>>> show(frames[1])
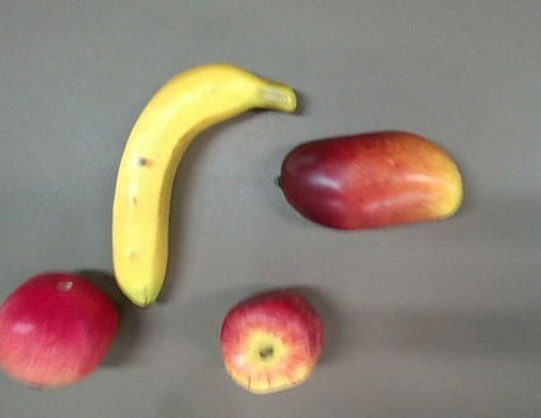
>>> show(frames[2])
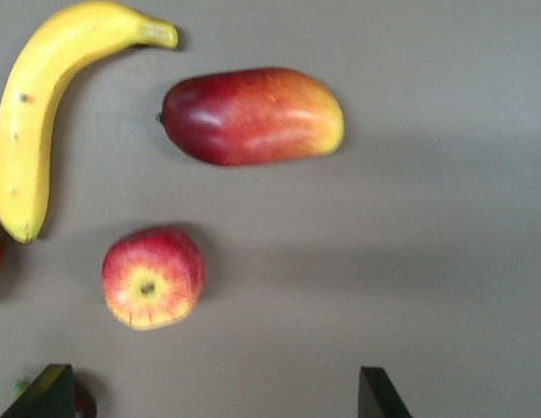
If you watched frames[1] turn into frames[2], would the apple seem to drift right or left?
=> left
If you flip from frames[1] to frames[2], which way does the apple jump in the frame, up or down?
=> up
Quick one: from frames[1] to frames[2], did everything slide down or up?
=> up
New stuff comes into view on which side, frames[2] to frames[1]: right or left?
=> left
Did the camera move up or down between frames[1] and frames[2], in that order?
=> down
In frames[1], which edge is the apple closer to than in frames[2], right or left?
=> right
